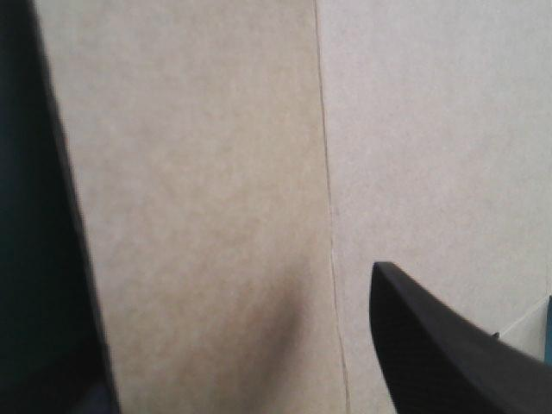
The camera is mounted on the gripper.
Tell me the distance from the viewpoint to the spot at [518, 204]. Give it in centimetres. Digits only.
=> 25.4
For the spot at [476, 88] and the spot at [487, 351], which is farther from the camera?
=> spot at [476, 88]
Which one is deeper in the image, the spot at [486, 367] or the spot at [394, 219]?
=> spot at [394, 219]
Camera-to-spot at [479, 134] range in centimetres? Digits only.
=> 22.1
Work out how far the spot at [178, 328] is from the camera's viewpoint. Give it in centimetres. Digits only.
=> 8.9
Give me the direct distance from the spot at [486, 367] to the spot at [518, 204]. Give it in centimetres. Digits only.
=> 21.7
